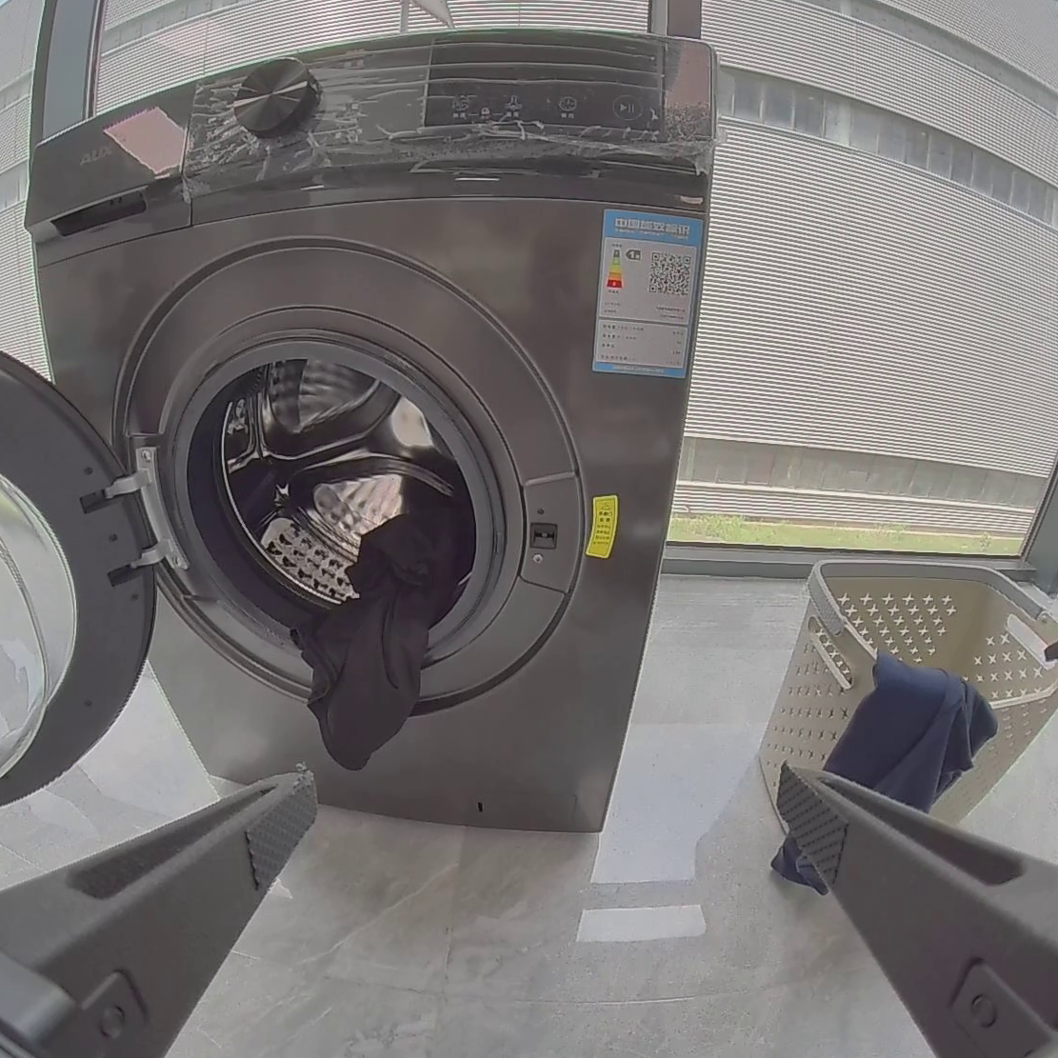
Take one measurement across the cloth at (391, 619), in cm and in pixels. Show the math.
True size ≈ 26.3 cm
Endpoints: (317, 720), (459, 527)
Size in pixels = √((459 − 317)² + (720 − 527)²) = 240 px
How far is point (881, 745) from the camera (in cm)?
40.9
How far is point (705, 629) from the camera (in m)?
1.045
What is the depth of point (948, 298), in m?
0.970
